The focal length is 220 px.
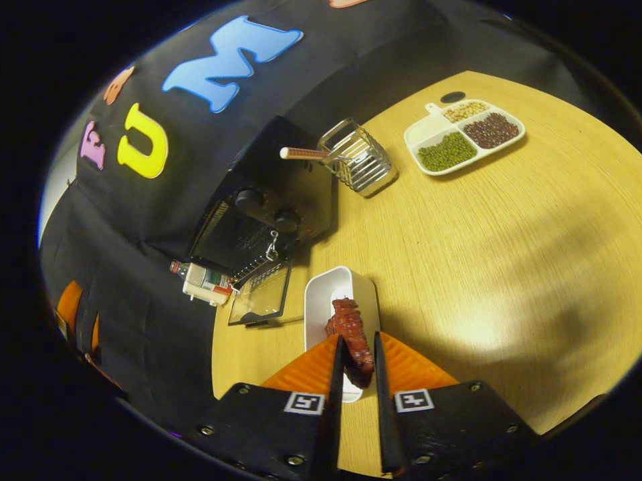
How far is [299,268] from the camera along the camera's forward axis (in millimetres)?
368

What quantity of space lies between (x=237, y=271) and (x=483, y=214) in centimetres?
45.1

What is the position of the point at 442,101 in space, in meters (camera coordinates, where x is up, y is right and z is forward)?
(0.284, 0.198, 0.258)

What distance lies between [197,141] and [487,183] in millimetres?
701

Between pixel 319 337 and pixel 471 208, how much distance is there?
21.4 centimetres

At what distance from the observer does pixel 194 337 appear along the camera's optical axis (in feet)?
2.576

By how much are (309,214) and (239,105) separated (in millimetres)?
432

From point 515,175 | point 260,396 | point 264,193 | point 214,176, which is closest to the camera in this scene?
point 260,396

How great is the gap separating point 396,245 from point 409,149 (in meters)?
0.152

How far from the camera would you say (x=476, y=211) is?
164 mm

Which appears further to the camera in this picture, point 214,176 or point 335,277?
point 214,176

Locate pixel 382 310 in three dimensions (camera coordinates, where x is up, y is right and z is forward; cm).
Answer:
(-8.3, 6.2, 20.3)

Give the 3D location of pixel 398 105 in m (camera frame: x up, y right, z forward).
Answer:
(0.353, 0.158, 0.374)

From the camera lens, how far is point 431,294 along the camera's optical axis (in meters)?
0.170

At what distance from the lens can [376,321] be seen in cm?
19.2

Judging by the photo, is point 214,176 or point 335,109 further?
point 214,176

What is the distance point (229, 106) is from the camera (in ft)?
1.412

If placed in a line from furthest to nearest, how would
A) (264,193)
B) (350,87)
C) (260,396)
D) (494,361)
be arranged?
(350,87)
(264,193)
(494,361)
(260,396)

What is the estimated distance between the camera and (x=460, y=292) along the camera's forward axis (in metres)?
0.148

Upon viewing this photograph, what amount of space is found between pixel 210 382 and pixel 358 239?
3.322ft

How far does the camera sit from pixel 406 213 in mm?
235

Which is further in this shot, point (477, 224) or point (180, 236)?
point (180, 236)

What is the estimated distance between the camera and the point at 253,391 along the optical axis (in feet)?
0.218
